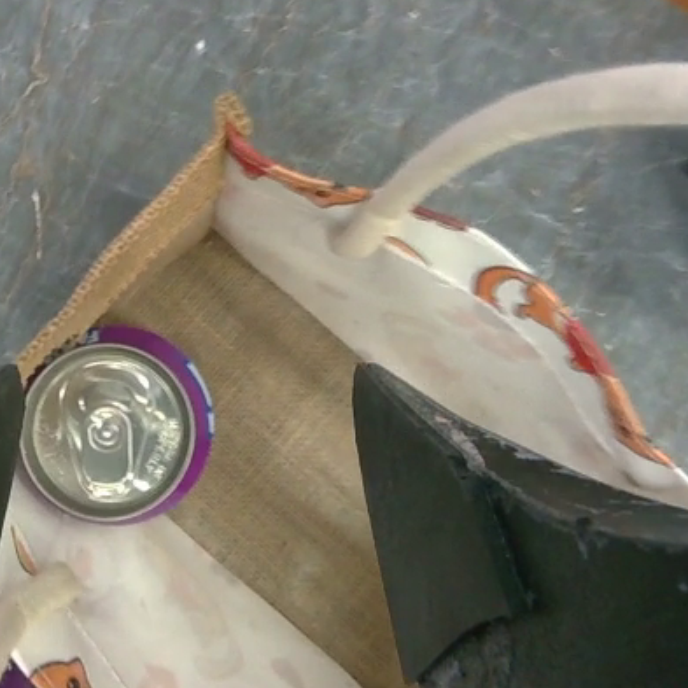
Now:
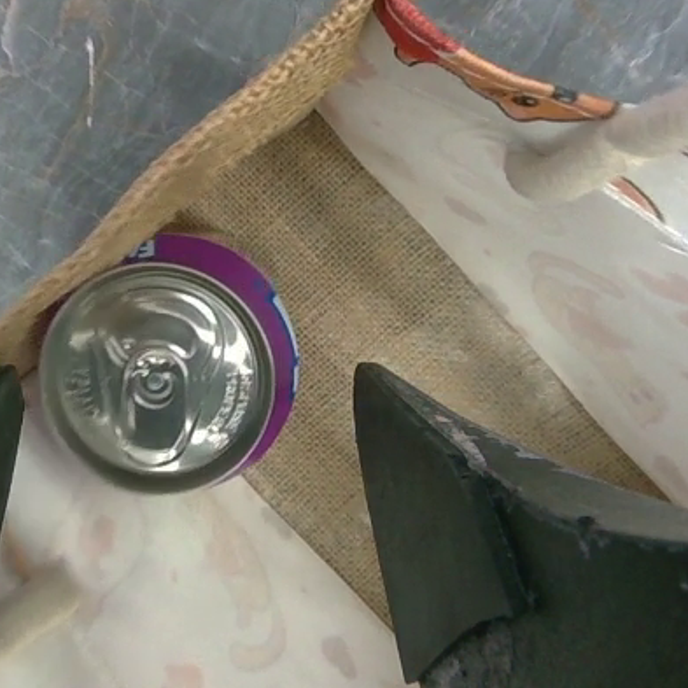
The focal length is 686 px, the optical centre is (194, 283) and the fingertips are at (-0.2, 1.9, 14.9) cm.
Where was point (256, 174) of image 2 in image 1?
[176, 284]
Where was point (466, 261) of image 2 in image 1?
[344, 333]
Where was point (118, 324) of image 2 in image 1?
[75, 392]
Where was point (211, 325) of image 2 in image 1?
[144, 387]
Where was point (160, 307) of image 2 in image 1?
[106, 376]
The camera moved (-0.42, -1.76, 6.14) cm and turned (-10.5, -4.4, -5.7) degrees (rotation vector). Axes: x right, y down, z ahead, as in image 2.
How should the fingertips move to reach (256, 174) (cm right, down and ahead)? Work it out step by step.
Same point in image 1: (176, 284)
Lens distortion: small
Corrected for the turn = (176, 284) rotated by (10.5, 4.4, 5.7) degrees = (235, 158)
Disparity in x = 235 - 256 = -21 px
Pixels from centre = 235 - 194 = 41 px
Depth = (focal length * move right - pixels from centre * move ahead) / disparity = (686 * (-0.42) - 41 * 6.14) / (-21) = (-288.12 - 251.74) / (-21) = -539.86 / (-21) = 25.7 cm
Right of the camera = (x - centre x) * depth / focal length = (256 - 194) * 25.7 / 686 = 2.3 cm
Down from the camera = (y - centre y) * depth / focal length = (174 - 283) * 25.7 / 686 = -4.1 cm
Offset = (right, down, depth) - fingertips = (2.3, -4.1, 25.7) - (-0.2, 1.9, 14.9) = (2.5, -6.0, 10.8) cm
Would closing now pinch that exact spot? no
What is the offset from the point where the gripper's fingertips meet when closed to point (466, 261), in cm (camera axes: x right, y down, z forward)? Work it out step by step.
Same point in image 1: (344, 333)
Lens distortion: small
Corrected for the turn = (344, 333) rotated by (10.5, 4.4, 5.7) degrees = (401, 224)
Disparity in x = 401 - 466 = -65 px
Pixels from centre = 401 - 194 = 207 px
Depth = (focal length * move right - pixels from centre * move ahead) / disparity = (686 * (-0.42) - 207 * 6.14) / (-65) = (-288.12 - 1270.98) / (-65) = -1559.1 / (-65) = 24.0 cm
Right of the camera = (x - centre x) * depth / focal length = (466 - 194) * 24.0 / 686 = 9.5 cm
Down from the camera = (y - centre y) * depth / focal length = (261 - 283) * 24.0 / 686 = -0.8 cm
Offset = (right, down, depth) - fingertips = (9.5, -0.8, 24.0) - (-0.2, 1.9, 14.9) = (9.7, -2.7, 9.1) cm
Would closing now pinch that exact spot? no
